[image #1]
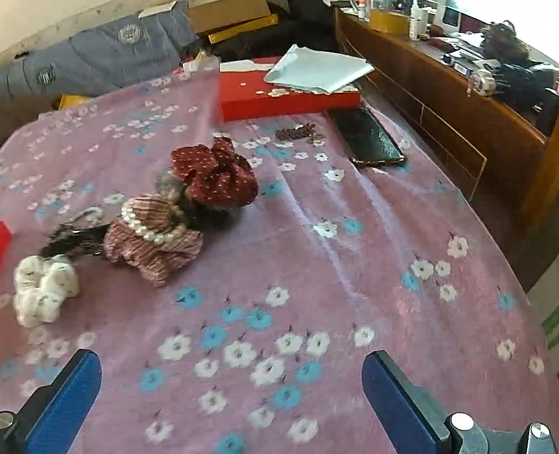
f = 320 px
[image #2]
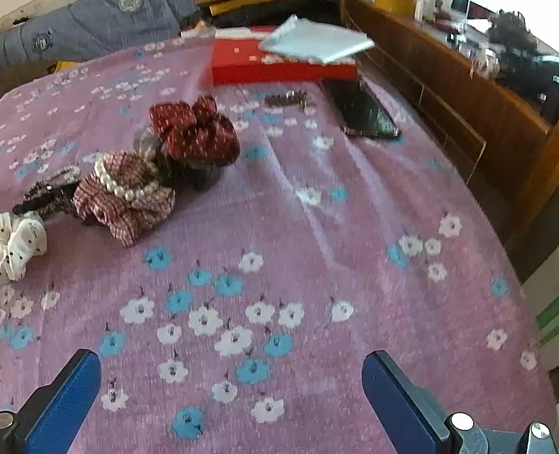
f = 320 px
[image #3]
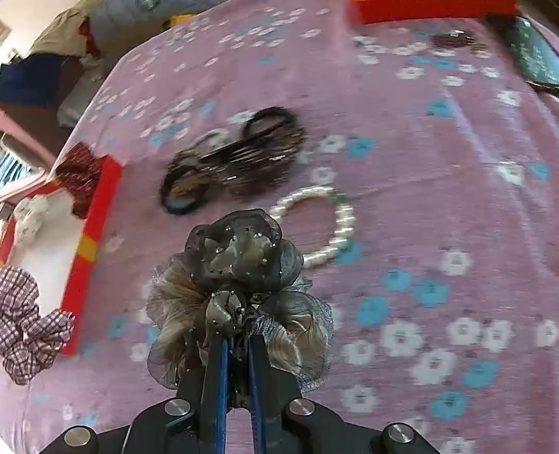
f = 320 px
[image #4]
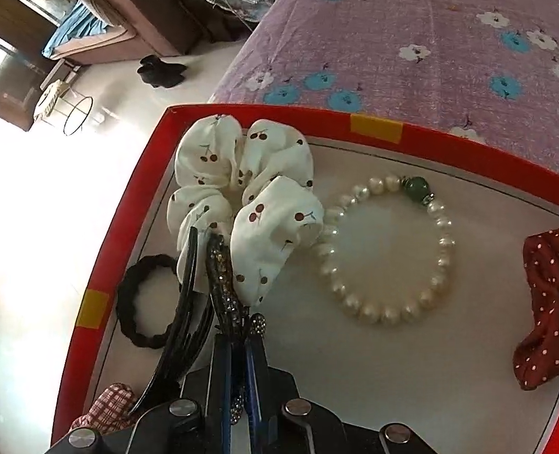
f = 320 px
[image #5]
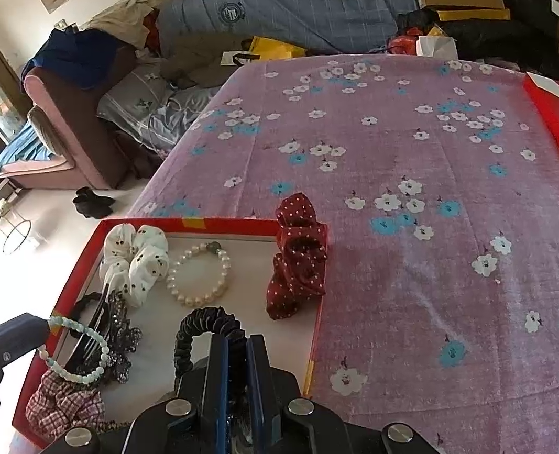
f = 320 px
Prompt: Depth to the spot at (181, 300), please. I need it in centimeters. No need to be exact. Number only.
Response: 28

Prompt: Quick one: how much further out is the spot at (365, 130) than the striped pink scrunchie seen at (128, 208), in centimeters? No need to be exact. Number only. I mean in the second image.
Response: 13

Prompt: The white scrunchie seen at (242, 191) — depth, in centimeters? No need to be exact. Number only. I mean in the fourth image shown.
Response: 15

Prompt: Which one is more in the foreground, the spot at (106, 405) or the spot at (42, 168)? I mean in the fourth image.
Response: spot at (106, 405)

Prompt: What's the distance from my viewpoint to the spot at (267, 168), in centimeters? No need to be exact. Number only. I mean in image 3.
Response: 26

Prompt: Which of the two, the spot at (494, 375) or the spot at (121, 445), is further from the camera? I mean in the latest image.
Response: spot at (494, 375)

